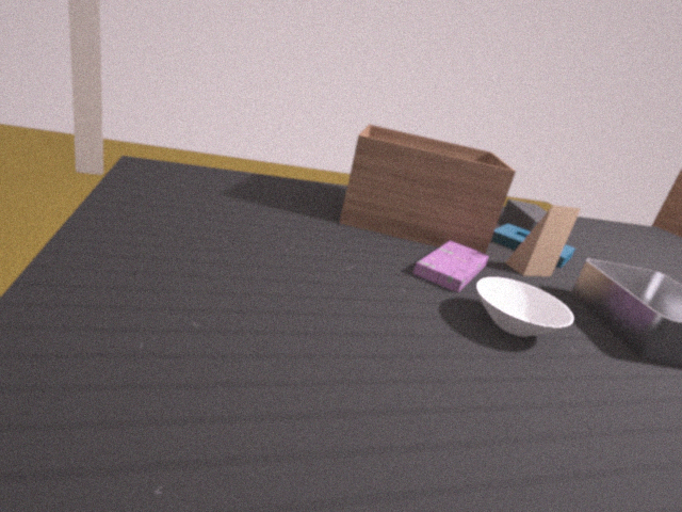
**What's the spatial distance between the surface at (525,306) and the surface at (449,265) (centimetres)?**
Approx. 9 centimetres

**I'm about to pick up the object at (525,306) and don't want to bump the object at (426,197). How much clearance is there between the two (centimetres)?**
Approx. 13 centimetres

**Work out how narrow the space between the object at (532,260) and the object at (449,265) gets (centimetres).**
Approx. 4 centimetres

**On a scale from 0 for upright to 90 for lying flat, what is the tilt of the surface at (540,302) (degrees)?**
Approx. 39 degrees

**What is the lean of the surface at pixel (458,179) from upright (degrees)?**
Approx. 0 degrees

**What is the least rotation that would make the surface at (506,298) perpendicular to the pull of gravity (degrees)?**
Approx. 45 degrees

